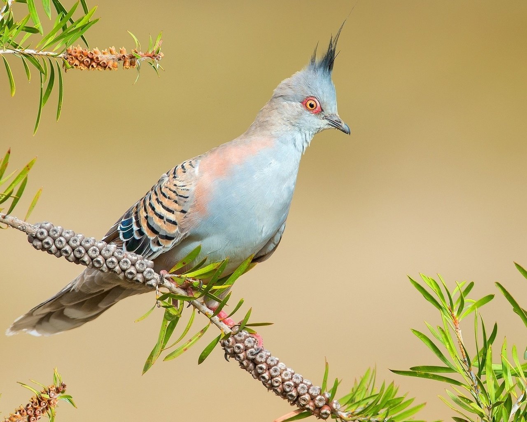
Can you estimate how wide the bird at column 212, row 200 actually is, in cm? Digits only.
11.0

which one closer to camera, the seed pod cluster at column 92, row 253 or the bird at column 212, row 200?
seed pod cluster

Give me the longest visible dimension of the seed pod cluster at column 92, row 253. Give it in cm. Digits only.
8.1

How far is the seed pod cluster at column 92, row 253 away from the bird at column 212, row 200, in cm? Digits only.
19.4

